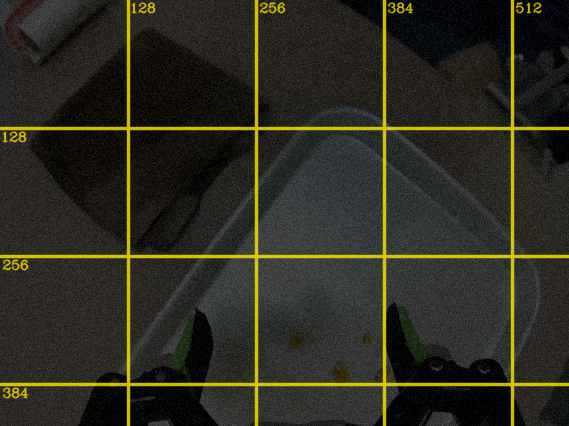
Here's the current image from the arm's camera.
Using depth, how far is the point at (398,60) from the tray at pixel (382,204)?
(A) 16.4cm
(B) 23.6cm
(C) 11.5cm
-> (A)
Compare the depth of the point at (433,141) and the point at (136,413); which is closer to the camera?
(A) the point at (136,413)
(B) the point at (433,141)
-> (A)
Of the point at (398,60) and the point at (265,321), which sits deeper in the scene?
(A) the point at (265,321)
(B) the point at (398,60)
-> (B)
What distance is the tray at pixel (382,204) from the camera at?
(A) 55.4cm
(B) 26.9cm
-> (B)
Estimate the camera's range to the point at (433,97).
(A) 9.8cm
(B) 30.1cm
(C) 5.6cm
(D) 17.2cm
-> (B)
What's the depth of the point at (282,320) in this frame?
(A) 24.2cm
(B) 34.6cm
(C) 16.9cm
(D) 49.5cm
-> (A)
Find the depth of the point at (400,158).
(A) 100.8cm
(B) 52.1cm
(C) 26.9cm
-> (C)
